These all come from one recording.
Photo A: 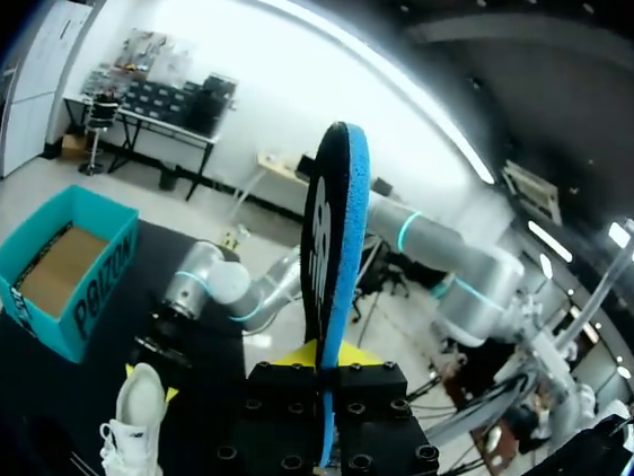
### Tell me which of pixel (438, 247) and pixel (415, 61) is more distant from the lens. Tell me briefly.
Measured from the camera, the farther of pixel (438, 247) and pixel (415, 61) is pixel (415, 61).

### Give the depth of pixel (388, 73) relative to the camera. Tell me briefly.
The distance between the lens and pixel (388, 73) is 235 cm.

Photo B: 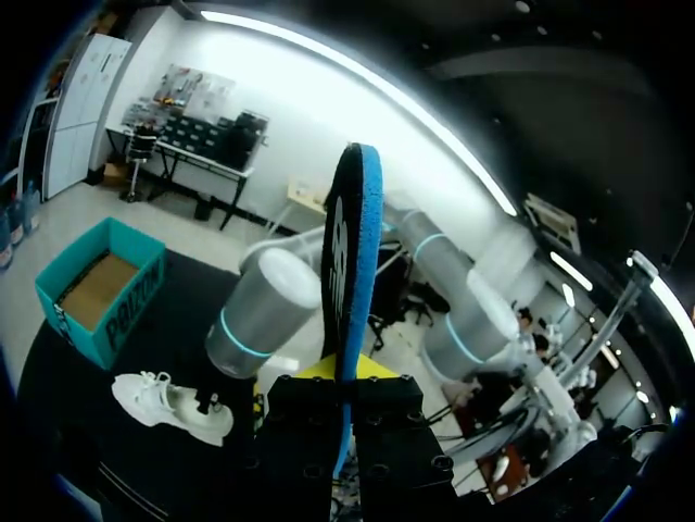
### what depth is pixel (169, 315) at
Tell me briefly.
The estimated depth of pixel (169, 315) from the camera is 54 cm.

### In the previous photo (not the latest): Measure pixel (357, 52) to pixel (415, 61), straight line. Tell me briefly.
Pixel (357, 52) and pixel (415, 61) are 77 cm apart.

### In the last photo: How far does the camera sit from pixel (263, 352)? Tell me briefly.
Relative to the camera, pixel (263, 352) sits at a depth of 27 cm.

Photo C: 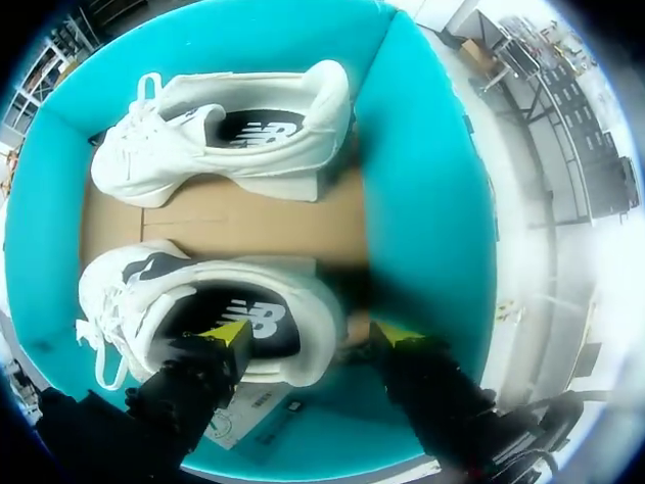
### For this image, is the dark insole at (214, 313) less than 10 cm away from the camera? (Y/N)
N

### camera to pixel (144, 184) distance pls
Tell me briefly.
The camera is separated from pixel (144, 184) by 14 cm.

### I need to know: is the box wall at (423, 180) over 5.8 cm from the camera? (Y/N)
Y

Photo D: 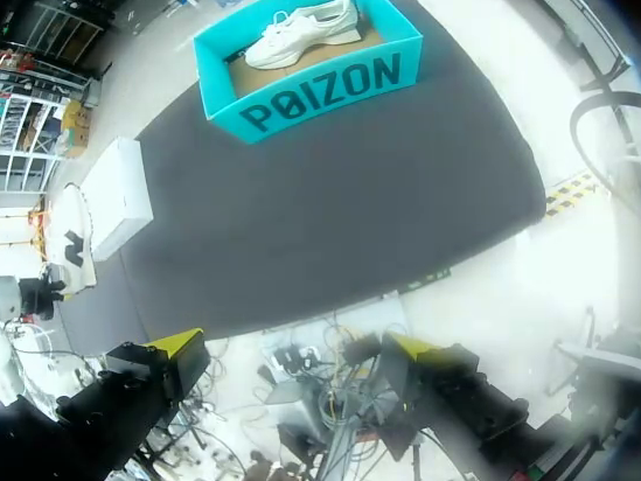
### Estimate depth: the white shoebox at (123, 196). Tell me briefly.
Seen from the camera, the white shoebox at (123, 196) lies at a depth of 50 cm.

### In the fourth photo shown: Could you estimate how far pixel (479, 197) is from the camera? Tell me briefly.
Pixel (479, 197) sits 42 cm from the camera.

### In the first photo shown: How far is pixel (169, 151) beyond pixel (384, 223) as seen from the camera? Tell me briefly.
Pixel (169, 151) is more remote from the camera than pixel (384, 223) by 194 cm.

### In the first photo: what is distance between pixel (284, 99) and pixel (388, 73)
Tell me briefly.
A string stretched from pixel (284, 99) to pixel (388, 73) would measure 132 cm.

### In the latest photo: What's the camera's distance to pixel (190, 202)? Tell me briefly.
The depth of pixel (190, 202) is 56 cm.

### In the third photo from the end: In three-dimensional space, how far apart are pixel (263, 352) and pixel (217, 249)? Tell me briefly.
Going straight from pixel (263, 352) to pixel (217, 249) covers 232 cm.

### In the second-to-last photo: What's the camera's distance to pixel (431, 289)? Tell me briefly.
Pixel (431, 289) is at a depth of 11 cm.

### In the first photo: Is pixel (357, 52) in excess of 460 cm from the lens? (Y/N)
N

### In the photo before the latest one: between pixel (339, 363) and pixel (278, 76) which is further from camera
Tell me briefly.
Of pixel (339, 363) and pixel (278, 76), the camera is farther from pixel (339, 363).

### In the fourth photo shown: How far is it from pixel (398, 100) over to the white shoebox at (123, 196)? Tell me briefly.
The actual distance between pixel (398, 100) and the white shoebox at (123, 196) is close to 72 cm.

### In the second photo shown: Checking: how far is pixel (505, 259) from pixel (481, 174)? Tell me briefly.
The real-world distance between pixel (505, 259) and pixel (481, 174) is approximately 217 cm.

